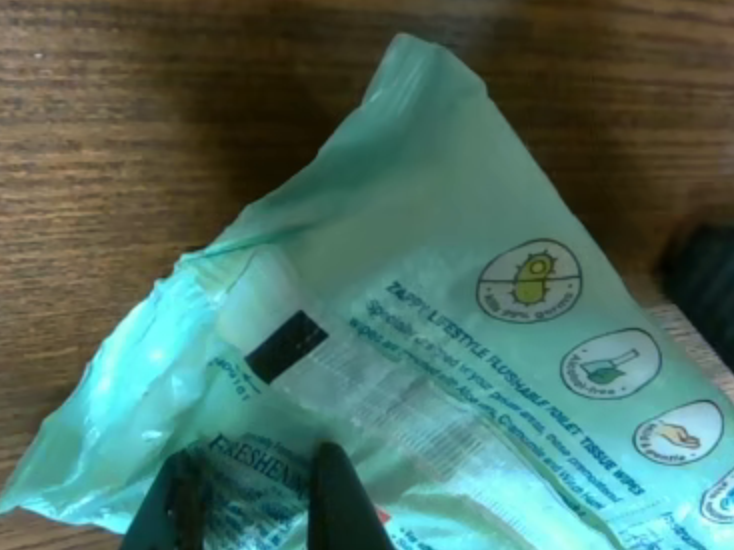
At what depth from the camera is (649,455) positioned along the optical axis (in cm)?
10.4

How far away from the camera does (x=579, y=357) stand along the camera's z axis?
9.4cm

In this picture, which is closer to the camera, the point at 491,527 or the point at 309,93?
the point at 309,93

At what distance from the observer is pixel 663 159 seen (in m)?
0.130

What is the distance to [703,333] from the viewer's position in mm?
147

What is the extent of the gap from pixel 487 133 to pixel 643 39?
50mm

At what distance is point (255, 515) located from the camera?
66 mm

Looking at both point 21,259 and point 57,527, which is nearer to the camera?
point 21,259

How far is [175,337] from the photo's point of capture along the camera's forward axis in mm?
84

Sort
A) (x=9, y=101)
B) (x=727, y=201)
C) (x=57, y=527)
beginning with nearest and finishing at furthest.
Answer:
(x=9, y=101) → (x=57, y=527) → (x=727, y=201)

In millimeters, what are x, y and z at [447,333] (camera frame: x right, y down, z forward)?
(10, 8, 89)

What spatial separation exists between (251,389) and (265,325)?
0.010 m

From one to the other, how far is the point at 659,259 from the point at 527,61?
0.063m

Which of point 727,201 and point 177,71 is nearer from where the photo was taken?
point 177,71

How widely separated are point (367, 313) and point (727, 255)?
89 millimetres

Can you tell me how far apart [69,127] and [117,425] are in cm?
4.1

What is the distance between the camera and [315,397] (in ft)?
0.293

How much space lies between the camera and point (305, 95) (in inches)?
3.41

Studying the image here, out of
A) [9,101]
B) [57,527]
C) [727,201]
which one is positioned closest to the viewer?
[9,101]

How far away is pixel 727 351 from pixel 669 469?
1.89 inches

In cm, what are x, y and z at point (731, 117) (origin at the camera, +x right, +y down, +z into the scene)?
(6.9, -3.1, 13.5)

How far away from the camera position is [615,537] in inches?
4.49

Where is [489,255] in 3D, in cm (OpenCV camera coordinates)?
(1.5, -0.3, 8.5)
